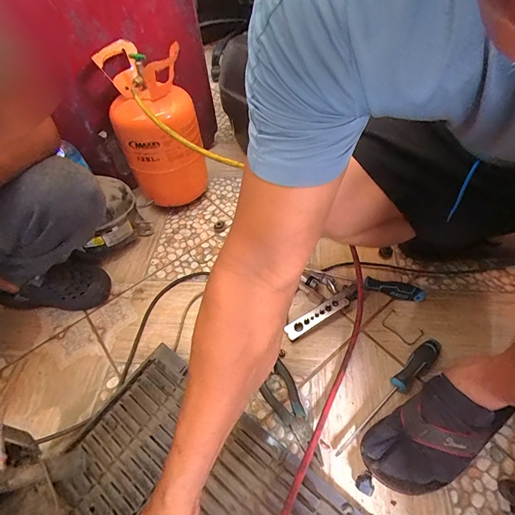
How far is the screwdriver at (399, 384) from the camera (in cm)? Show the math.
Opposite edges: (441, 346), (335, 452)
True span parallel to the image plane ≈ 24.3 cm
Span in the image = √((441 - 335)² + (452 - 346)²) = 150 px
Focal length ≈ 320 px
Distance = focal length × true span / span in the image = 320 × 24.3 / 150 = 51.8 cm
